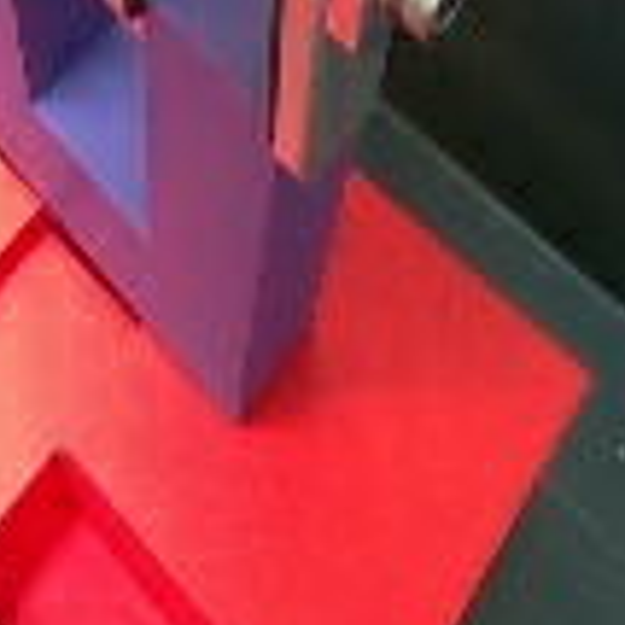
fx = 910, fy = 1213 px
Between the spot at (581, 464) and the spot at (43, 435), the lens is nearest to the spot at (43, 435).
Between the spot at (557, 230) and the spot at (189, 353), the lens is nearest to the spot at (189, 353).
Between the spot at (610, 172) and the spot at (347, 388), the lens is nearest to the spot at (347, 388).
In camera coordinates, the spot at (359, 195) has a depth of 26 centimetres.
